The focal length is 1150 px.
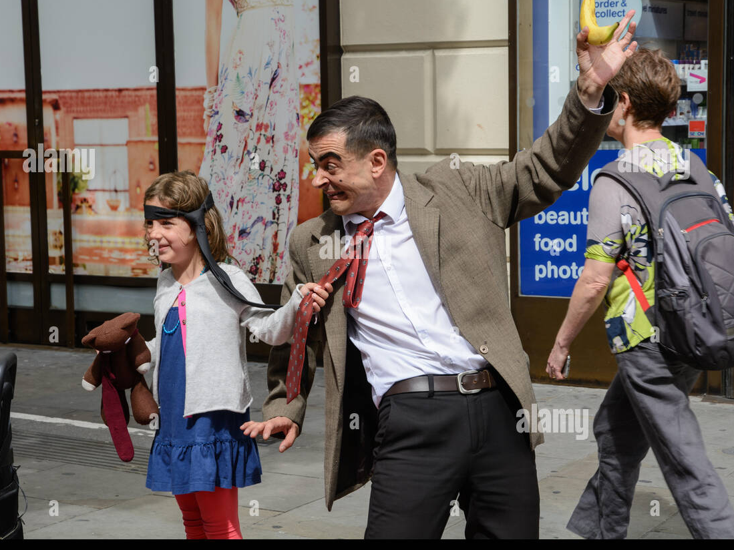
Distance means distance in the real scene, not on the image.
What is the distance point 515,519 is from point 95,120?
7.35 m

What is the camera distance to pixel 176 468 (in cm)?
391

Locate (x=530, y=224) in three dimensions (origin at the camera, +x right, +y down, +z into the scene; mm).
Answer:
(1117, -344, 7892)

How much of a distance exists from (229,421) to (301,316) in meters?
0.89

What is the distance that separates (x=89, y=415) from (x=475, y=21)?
146 inches

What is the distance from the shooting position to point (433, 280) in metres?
3.16

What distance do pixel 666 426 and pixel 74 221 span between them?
7034 millimetres

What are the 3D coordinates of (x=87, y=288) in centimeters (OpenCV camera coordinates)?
(-241, 11, 992)

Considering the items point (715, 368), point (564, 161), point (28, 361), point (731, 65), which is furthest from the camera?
point (28, 361)

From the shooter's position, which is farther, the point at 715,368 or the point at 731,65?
the point at 731,65

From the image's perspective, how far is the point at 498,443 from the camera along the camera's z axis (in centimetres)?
314

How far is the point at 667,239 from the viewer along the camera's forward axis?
3804 millimetres

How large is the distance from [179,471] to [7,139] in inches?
275

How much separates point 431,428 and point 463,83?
5.22 metres

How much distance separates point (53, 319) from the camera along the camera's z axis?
10042 mm

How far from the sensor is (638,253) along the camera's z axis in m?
3.97

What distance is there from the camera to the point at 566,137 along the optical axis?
304 cm

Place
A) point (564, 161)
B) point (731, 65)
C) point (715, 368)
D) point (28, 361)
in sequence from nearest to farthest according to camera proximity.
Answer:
point (564, 161)
point (715, 368)
point (731, 65)
point (28, 361)

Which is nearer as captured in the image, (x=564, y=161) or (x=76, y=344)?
(x=564, y=161)

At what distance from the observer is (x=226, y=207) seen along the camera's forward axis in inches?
355

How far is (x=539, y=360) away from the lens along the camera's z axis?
797 centimetres

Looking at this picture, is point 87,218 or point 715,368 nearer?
point 715,368

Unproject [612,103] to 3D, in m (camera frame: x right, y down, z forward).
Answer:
(0.65, -0.45, 3.06)
